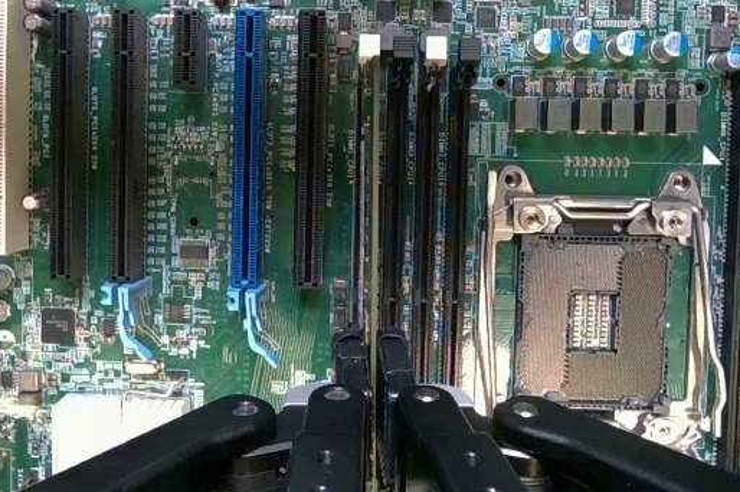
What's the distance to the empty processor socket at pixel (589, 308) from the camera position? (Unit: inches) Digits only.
7.4
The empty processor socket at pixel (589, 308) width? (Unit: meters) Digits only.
0.049
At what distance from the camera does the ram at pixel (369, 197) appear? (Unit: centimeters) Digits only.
19.0
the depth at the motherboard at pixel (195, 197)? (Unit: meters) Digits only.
0.194
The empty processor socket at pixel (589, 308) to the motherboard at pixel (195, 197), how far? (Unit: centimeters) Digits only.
13.8
